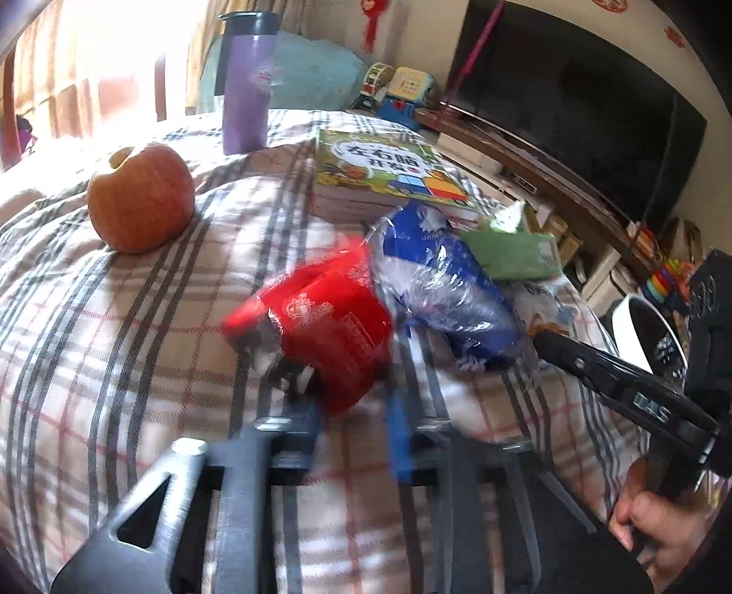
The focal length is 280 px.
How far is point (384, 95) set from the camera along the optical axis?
1.25 meters

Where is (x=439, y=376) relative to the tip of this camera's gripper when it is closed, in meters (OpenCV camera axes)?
(0.049, 0.008, 0.019)

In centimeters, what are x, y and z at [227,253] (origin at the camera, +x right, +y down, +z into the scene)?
(-8.7, -3.3, 18.1)

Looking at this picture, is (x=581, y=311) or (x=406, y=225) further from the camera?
(x=581, y=311)

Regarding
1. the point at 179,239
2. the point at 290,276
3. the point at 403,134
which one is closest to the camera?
the point at 290,276

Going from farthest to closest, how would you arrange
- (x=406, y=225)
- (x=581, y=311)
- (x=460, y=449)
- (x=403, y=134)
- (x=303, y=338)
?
(x=403, y=134)
(x=581, y=311)
(x=406, y=225)
(x=303, y=338)
(x=460, y=449)

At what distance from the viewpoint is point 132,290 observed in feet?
0.47

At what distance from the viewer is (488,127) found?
1057mm

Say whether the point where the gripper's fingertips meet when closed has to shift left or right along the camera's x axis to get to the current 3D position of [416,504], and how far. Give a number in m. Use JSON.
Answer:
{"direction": "right", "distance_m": 0.029}

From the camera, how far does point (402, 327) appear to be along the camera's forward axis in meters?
0.17

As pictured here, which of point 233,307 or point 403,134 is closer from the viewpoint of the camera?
point 233,307

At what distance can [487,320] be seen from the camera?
12.4cm

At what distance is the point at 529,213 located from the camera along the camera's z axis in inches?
10.86

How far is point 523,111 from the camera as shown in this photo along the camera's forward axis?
875 mm

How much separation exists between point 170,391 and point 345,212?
18.5cm

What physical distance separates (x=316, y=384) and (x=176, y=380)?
3.02 inches

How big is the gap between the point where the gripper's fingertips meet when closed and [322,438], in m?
0.03

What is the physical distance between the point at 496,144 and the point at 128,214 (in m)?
1.26

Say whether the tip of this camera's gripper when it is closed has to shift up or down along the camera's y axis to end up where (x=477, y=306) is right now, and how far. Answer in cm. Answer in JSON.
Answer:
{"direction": "up", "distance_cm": 3.2}

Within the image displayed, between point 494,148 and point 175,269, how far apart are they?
118.4 centimetres

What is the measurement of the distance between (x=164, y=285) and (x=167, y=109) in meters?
2.38

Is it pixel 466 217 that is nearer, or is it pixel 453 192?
pixel 466 217

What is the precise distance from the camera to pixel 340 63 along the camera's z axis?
1.20 metres

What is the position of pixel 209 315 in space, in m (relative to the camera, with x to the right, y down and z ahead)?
(-0.081, 0.009, 0.147)

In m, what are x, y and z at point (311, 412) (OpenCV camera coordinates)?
(-0.014, 0.037, 0.088)

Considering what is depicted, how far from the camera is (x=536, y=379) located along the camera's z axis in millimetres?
156

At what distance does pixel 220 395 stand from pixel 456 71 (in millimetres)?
1499
